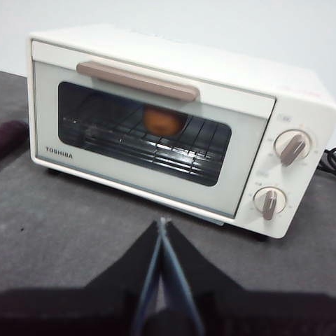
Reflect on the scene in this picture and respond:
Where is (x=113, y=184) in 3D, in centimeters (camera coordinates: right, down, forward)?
(-7.4, 2.3, 43.0)

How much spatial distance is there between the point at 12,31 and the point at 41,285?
0.714 m

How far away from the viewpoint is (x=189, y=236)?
41.3 centimetres

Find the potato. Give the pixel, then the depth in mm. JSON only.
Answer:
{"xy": [162, 121], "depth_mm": 377}

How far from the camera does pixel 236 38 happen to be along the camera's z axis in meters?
0.698

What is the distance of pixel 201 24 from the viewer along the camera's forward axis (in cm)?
70.1

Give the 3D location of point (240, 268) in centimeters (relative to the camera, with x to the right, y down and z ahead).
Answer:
(8.7, 12.1, 38.2)

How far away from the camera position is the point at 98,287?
7.8 centimetres

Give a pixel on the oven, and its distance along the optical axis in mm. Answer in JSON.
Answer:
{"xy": [145, 176], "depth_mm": 417}

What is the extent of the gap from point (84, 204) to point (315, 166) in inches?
11.46

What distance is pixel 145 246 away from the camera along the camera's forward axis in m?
0.103

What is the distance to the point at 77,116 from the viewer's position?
40.4cm

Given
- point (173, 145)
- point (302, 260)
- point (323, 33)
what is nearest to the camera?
point (173, 145)

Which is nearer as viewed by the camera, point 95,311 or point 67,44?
point 95,311

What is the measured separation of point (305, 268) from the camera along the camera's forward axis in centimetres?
40.6

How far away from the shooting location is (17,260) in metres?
0.330

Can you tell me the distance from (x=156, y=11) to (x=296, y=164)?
0.523 metres

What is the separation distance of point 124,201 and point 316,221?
305 mm

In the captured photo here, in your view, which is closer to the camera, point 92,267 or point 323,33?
point 92,267
